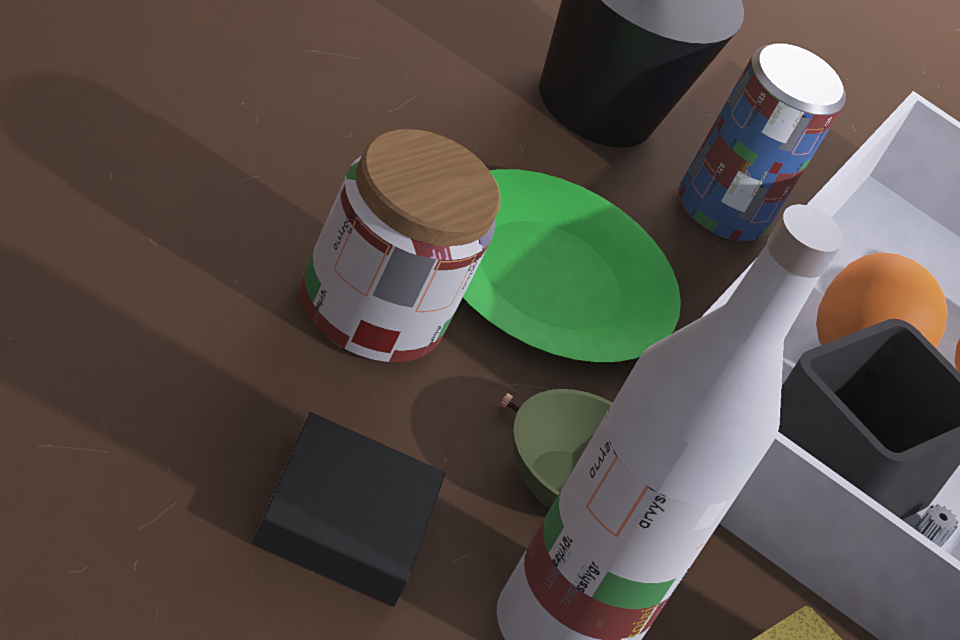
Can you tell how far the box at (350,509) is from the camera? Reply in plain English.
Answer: The range from the camera to the box at (350,509) is 1.23 m.
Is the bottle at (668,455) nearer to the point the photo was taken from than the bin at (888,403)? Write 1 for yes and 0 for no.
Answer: 1
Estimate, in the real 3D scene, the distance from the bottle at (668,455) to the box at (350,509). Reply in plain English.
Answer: The distance separating the bottle at (668,455) and the box at (350,509) is roughly 0.20 m.
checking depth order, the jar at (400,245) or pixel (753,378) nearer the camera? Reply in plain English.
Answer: Of the jar at (400,245) and pixel (753,378), the camera is closer to pixel (753,378).
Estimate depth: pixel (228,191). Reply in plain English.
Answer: Pixel (228,191) has a depth from the camera of 1.41 m.
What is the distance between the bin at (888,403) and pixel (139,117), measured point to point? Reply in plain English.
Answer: The real-world distance between the bin at (888,403) and pixel (139,117) is approximately 0.49 m.
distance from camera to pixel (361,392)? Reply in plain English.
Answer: Pixel (361,392) has a depth from the camera of 1.33 m.
